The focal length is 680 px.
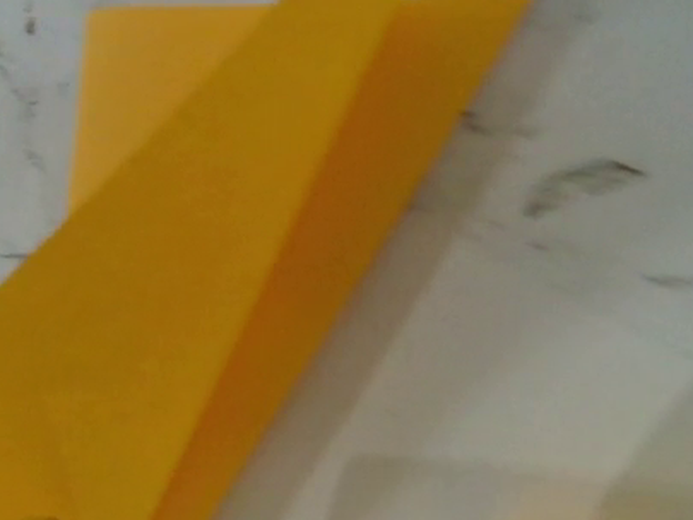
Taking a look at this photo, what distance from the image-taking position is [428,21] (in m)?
0.098

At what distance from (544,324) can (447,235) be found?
1.8 centimetres

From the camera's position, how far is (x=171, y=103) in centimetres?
12.2

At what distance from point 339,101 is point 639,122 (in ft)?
0.123

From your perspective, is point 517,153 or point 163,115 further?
point 163,115

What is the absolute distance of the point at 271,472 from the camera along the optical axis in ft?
0.380

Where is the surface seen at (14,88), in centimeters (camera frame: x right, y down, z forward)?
(-7.3, -3.8, 14.3)

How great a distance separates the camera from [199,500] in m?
0.118

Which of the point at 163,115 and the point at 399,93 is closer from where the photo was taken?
the point at 399,93

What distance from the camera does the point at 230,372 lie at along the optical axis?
0.111 metres

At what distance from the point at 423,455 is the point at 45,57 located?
11.1 centimetres

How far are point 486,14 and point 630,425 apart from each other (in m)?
0.058

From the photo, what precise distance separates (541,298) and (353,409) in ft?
0.112

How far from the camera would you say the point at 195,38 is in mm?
119

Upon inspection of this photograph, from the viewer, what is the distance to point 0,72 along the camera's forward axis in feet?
0.476

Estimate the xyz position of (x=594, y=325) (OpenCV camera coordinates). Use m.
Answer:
(0.032, 0.009, 0.092)

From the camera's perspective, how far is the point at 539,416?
9.5 centimetres

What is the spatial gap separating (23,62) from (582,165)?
11.6 centimetres

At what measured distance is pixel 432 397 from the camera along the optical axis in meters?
0.102

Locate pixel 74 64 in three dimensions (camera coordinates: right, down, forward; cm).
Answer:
(-5.6, -4.0, 13.4)

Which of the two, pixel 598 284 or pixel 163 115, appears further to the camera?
pixel 163 115
